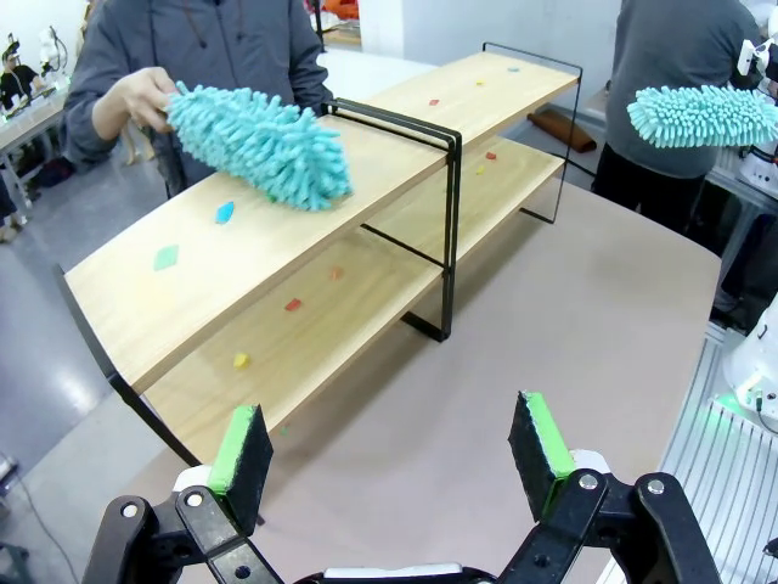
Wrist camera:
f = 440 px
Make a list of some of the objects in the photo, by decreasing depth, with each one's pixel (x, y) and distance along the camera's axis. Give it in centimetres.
green paper scrap: [167, 257], 37.4 cm
wooden two-tier shelf: [223, 297], 33.5 cm

